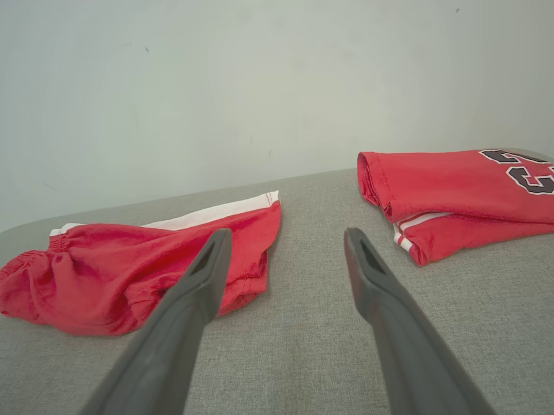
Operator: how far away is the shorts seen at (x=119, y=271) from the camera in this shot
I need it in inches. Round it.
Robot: The shorts seen at (x=119, y=271) is at a depth of 10 in.
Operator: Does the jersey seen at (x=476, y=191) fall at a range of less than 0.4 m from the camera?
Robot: yes
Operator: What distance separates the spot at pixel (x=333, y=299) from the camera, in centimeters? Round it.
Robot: The camera sees the spot at pixel (x=333, y=299) at a depth of 23 cm.
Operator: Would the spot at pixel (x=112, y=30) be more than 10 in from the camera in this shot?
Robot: yes
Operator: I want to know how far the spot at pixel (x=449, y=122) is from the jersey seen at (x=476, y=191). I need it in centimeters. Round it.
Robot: The distance from the spot at pixel (x=449, y=122) to the jersey seen at (x=476, y=191) is 33 cm.
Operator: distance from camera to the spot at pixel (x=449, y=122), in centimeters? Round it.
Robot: From the lens, the spot at pixel (x=449, y=122) is about 53 cm away.
